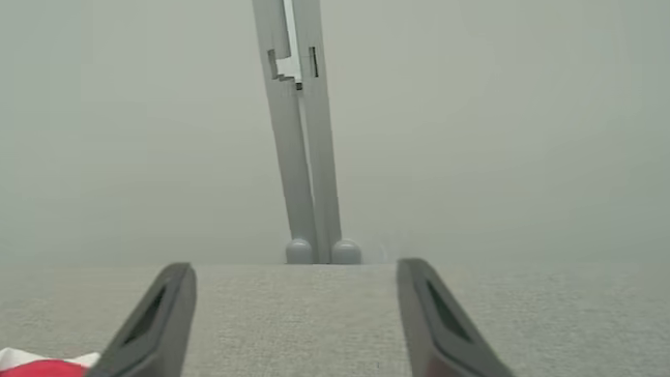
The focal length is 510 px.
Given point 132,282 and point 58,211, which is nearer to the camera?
point 132,282

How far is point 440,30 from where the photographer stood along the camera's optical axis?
1.946 feet

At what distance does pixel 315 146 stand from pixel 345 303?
1.126ft

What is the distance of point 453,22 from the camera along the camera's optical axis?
588 millimetres

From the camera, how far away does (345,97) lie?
63.9 centimetres

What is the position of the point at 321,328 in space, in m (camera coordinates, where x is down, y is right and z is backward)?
(0.092, -0.008, -0.329)

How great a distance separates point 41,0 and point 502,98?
1.944 feet

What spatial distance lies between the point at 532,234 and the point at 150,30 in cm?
54.9

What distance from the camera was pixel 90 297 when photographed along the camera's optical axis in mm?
397

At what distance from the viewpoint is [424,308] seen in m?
0.09

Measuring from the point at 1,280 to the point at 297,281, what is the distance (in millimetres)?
291

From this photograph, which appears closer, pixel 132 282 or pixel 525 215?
pixel 132 282

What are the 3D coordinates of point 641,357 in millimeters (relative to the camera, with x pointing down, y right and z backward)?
(92, 166, -285)

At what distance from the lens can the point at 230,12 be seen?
0.63 meters

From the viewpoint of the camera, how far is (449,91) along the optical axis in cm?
61.6

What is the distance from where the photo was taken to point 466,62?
0.60 m

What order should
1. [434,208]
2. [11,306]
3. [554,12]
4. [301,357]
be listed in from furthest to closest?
[434,208]
[554,12]
[11,306]
[301,357]

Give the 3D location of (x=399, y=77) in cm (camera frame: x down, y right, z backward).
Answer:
(-12.8, 7.4, -61.8)

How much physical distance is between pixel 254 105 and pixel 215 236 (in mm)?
214

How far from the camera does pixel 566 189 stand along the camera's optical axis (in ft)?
2.09

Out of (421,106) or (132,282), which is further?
(421,106)

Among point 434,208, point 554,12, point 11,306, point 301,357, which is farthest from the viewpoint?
point 434,208

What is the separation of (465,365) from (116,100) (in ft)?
2.32
